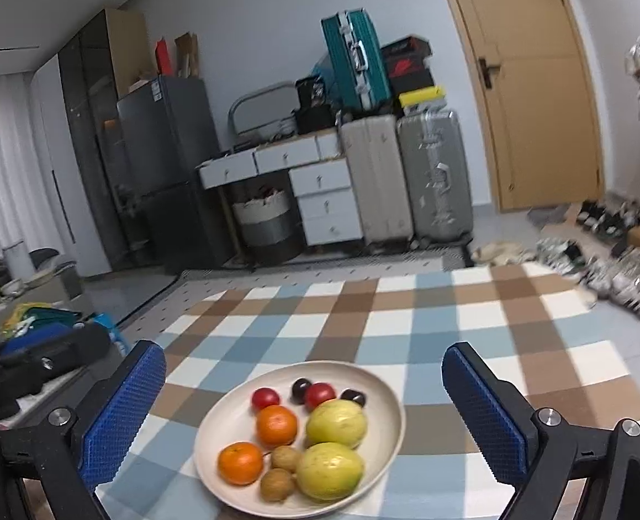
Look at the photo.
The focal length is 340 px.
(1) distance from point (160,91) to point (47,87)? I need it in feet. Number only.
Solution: 6.1
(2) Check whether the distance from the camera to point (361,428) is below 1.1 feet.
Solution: Yes
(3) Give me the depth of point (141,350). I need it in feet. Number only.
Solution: 0.3
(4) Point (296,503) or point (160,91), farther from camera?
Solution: point (160,91)
